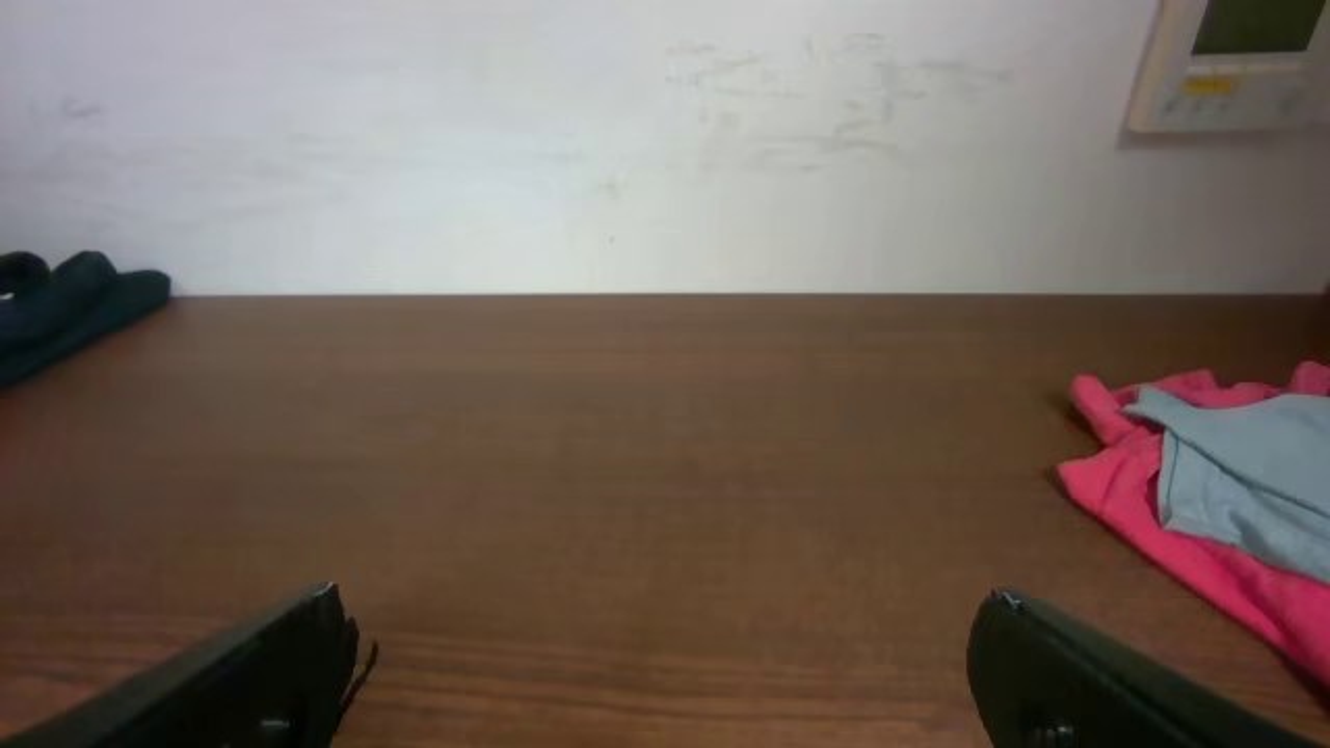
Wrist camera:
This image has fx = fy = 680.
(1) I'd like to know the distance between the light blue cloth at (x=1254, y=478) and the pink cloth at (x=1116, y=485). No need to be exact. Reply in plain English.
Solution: The light blue cloth at (x=1254, y=478) and the pink cloth at (x=1116, y=485) sit about 7 centimeters from each other.
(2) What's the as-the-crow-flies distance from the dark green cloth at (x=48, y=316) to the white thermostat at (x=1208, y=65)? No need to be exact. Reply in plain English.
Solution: A string stretched from the dark green cloth at (x=48, y=316) to the white thermostat at (x=1208, y=65) would measure 92 centimeters.
